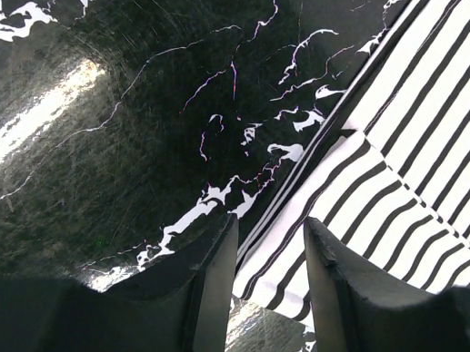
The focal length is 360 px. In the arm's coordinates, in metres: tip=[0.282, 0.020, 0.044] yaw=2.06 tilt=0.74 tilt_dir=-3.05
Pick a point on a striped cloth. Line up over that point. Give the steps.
Striped cloth: at (438, 183)
Spot straight below the gripper: (247, 205)
Error right in the picture: about 0.124 m
Error up in the picture: about 0.005 m
Picture right, in the arm's axes = (cos(yaw), sin(yaw)) = (cos(2.06), sin(2.06)) = (-0.470, 0.883)
Picture up, in the arm's axes = (-sin(yaw), cos(yaw)) = (-0.883, -0.470)
Move = error right * picture right + error up * picture up = 0.124 * (-0.470, 0.883) + 0.005 * (-0.883, -0.470) = (-0.063, 0.107) m
New position = tip + move = (0.282, 0.020) + (-0.063, 0.107) = (0.219, 0.127) m
Length of the move = sqrt((-0.063)^2 + 0.107^2) = 0.124 m
Lined up to begin with (within 0.02 m)? 0.124 >= 0.02, so no
